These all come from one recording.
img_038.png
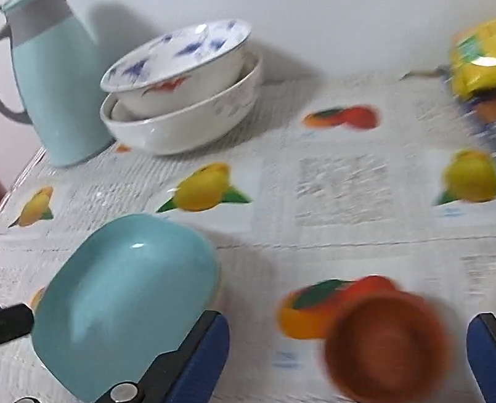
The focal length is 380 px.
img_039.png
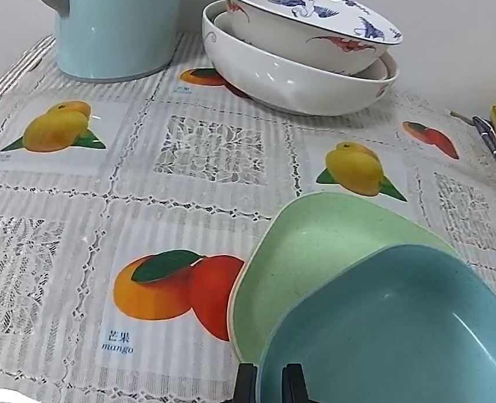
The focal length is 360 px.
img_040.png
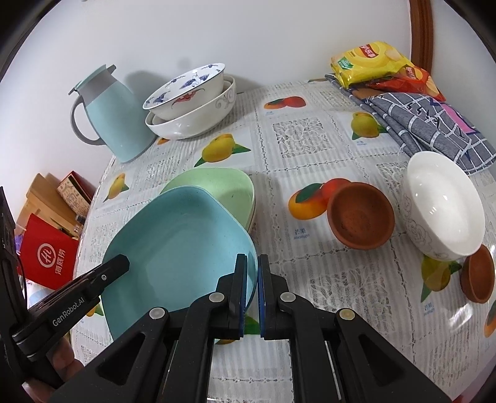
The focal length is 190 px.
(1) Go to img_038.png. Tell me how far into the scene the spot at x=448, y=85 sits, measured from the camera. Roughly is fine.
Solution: Approximately 0.42 m
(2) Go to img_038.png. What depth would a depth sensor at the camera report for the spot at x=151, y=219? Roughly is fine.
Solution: Approximately 0.29 m
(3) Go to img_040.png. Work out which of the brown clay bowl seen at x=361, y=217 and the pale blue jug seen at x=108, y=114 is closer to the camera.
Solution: The brown clay bowl
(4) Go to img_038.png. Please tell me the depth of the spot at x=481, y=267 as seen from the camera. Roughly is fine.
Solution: Approximately 0.23 m
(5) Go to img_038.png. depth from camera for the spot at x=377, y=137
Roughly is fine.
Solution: Approximately 0.36 m
